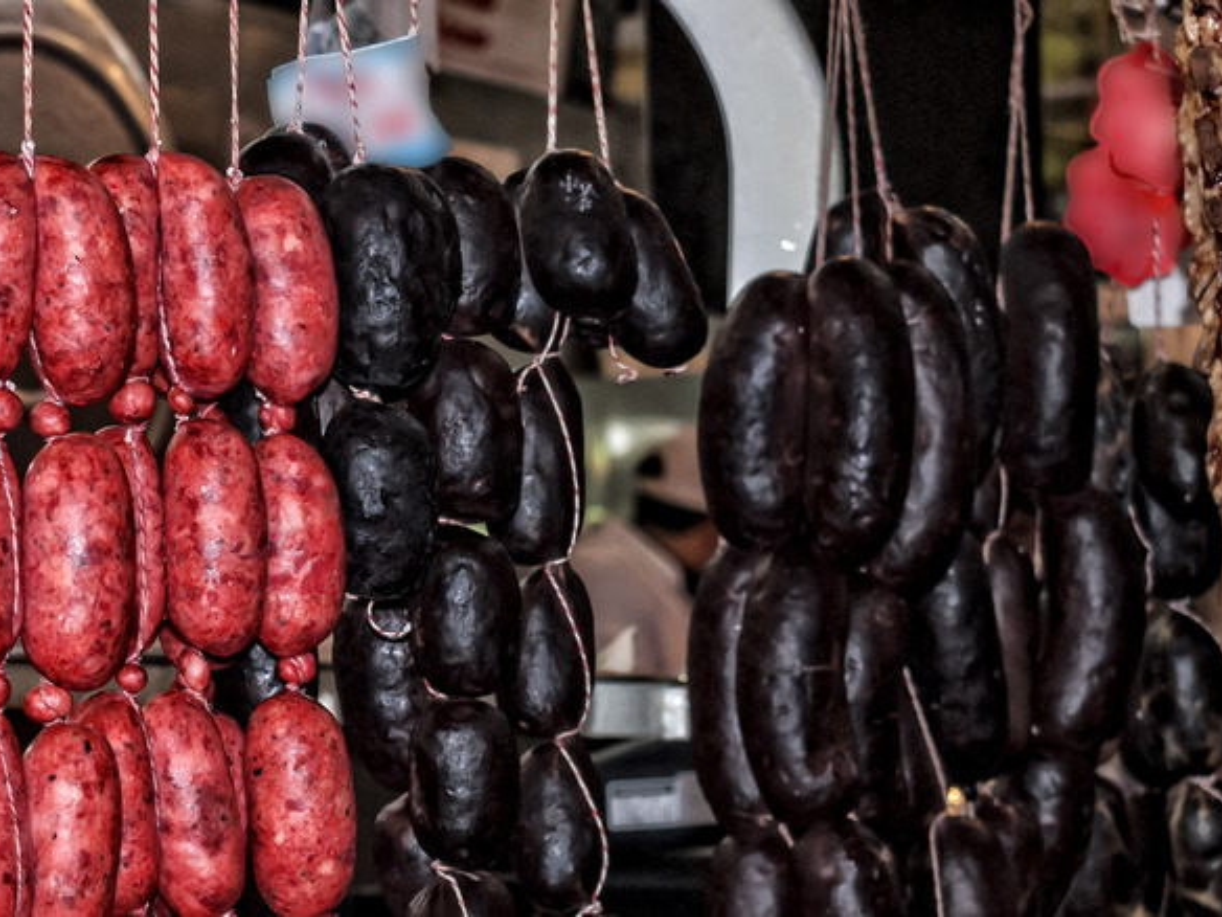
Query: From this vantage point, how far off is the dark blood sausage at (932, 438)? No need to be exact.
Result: About 109 cm.
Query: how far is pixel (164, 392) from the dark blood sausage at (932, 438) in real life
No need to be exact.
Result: About 36 cm.
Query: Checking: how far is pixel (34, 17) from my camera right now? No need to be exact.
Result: About 136 cm.
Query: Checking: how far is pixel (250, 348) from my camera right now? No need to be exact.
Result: About 95 cm.
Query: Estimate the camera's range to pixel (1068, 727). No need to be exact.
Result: About 119 cm.
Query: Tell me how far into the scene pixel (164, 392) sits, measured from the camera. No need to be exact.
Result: About 98 cm.
